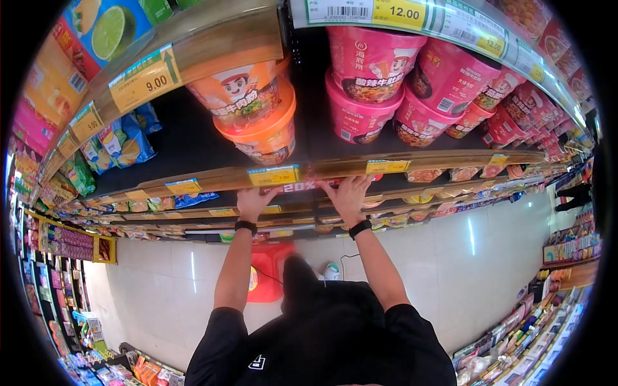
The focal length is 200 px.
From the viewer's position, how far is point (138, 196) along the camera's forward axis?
1.321ft

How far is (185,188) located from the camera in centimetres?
35.0

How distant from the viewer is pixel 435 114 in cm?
22.7

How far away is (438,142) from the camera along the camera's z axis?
34.6cm

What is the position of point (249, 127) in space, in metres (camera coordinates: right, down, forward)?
(-0.068, -0.073, 0.221)

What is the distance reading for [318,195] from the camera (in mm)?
573

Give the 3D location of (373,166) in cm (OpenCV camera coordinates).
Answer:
(11.8, -3.9, 33.5)

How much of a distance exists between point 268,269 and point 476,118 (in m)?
1.03

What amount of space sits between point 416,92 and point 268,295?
106.8 cm

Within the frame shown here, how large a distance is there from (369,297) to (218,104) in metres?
0.62

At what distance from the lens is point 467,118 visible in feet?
0.83

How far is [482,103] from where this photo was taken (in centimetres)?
20.6

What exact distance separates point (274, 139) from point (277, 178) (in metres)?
0.10

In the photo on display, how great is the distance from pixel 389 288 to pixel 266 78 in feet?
1.51

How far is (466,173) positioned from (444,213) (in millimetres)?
887

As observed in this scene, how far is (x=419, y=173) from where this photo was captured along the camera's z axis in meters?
0.52

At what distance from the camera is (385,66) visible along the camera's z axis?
0.16 meters

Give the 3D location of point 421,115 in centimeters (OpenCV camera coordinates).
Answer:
(16.8, -10.8, 24.2)
